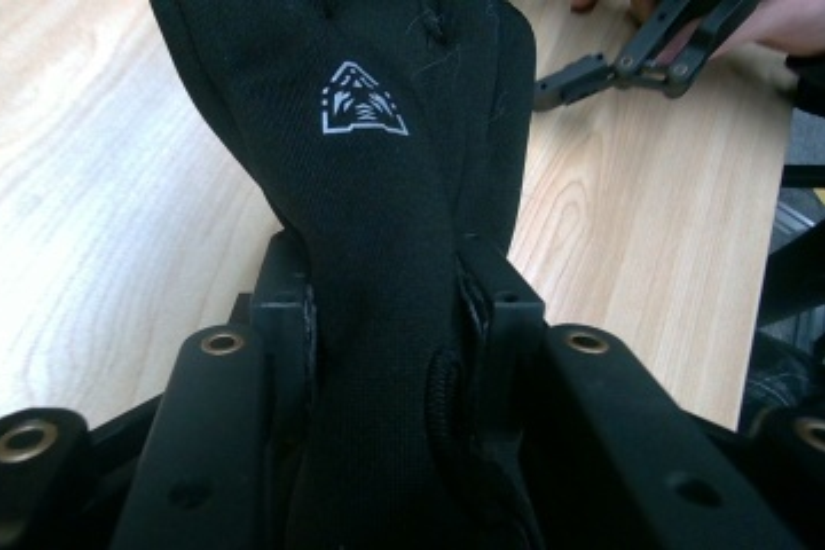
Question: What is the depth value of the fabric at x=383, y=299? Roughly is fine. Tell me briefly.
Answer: The distance from the camera to the fabric at x=383, y=299 is 9 cm.

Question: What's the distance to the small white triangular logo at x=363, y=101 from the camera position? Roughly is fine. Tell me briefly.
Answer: The range from the camera to the small white triangular logo at x=363, y=101 is 10 cm.

